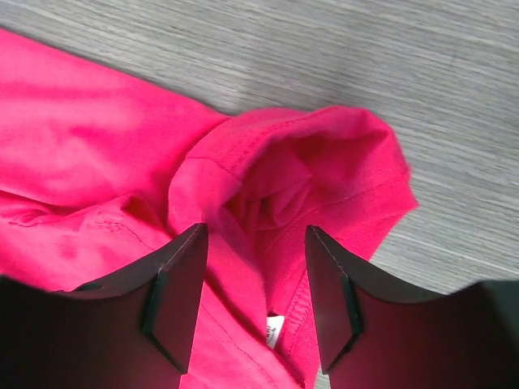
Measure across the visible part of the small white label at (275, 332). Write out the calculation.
Real size ≈ 1.6 cm
Endpoints: (275, 316), (275, 343)
Size in the image = 343 − 316 = 27 px
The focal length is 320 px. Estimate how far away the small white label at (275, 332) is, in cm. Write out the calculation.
Depth = focal length × real size / size in the image = 320 × 1.6 / 27 = 19.0 cm
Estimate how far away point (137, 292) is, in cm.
7.0
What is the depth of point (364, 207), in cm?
14.5
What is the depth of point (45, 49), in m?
0.162
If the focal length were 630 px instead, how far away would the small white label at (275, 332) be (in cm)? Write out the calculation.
Depth = focal length × real size / size in the image = 630 × 1.6 / 27 = 37.3 cm
